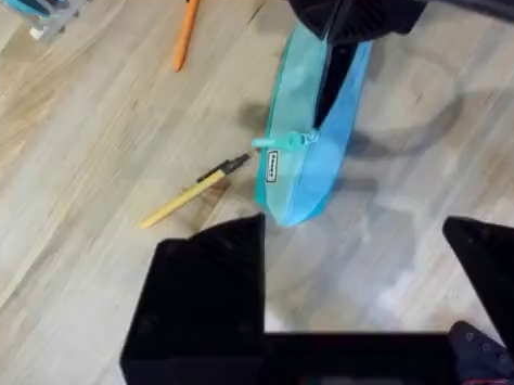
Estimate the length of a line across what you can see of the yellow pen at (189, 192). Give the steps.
Actual size ≈ 14.4 cm
Endpoints: (140, 225), (247, 154)
Size in pixels = √((247 − 140)² + (225 − 154)²) = 128 px
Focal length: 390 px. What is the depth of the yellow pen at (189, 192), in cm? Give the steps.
Depth = focal length × actual size ÷ size in pixels = 390 × 14.4 ÷ 128 = 43.9 cm
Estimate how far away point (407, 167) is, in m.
0.44
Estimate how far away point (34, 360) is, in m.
0.45
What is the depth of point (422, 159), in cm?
43.9
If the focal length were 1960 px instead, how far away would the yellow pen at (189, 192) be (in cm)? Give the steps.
Depth = focal length × actual size ÷ size in pixels = 1960 × 14.4 ÷ 128 = 220.5 cm
